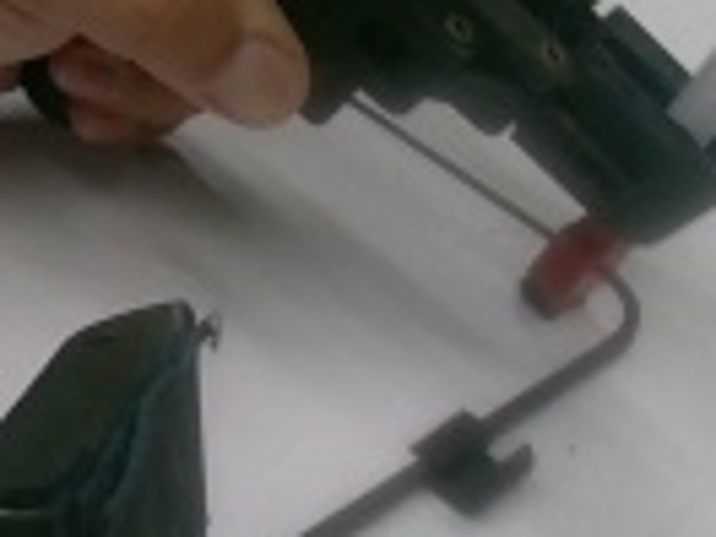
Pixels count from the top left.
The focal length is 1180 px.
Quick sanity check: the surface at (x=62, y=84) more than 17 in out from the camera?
no
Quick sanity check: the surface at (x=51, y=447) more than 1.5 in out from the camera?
yes
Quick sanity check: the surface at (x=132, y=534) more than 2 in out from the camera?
yes
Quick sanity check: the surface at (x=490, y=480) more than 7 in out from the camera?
yes
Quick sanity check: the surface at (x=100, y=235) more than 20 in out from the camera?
no
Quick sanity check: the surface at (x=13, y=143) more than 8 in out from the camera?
yes
